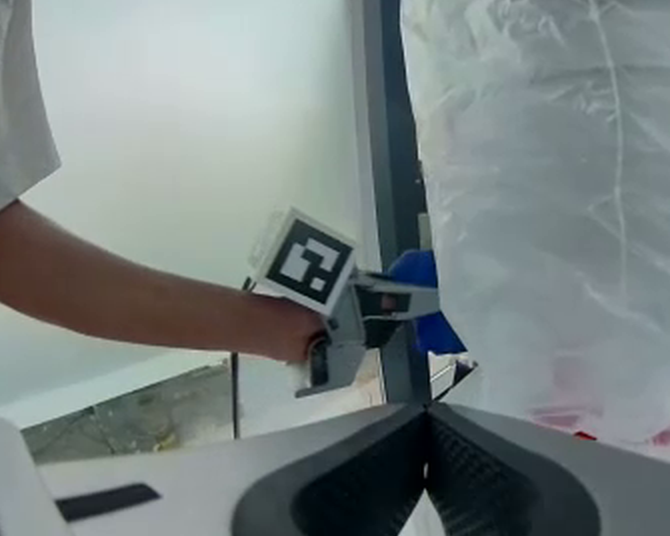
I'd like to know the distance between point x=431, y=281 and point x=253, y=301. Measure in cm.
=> Approx. 17.8 centimetres
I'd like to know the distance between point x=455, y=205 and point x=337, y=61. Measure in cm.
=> Approx. 72.2 centimetres
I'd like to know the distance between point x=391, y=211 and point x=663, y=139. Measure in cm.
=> Approx. 61.0 centimetres
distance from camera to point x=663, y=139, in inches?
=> Approx. 2.4 inches
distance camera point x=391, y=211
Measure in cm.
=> Approx. 66.5 centimetres
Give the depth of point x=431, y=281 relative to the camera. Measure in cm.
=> Approx. 31.2 centimetres
